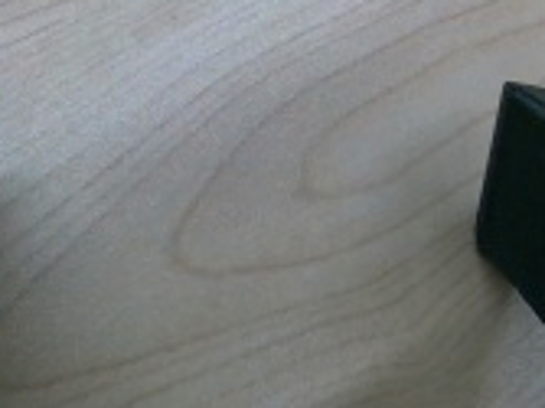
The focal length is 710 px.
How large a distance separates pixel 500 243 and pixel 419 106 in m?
0.026

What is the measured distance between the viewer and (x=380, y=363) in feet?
0.335

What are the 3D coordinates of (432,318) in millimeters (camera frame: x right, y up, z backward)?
(22, -16, -105)

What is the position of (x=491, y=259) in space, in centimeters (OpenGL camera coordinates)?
(3.1, -0.8, -10.9)

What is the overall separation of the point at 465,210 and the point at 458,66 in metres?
0.025

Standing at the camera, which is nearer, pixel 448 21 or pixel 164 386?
pixel 164 386

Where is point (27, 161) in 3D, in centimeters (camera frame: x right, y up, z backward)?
(-3.7, 0.6, -10.4)

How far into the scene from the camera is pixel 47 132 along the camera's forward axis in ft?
0.348

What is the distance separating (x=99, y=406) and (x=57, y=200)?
30 mm

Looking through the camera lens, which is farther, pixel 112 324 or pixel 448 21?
pixel 448 21

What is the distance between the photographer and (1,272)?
0.322 feet

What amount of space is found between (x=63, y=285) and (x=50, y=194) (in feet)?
0.046

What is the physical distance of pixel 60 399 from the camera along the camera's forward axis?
94 mm

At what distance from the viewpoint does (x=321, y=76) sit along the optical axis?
0.381 ft

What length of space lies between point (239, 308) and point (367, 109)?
38 mm

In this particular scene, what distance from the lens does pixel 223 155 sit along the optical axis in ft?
0.358

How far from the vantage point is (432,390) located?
0.335 ft

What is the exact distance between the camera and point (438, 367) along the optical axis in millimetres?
103

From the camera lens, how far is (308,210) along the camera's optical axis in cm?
10.8

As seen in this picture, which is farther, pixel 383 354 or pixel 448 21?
pixel 448 21

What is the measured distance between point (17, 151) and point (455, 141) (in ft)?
0.223
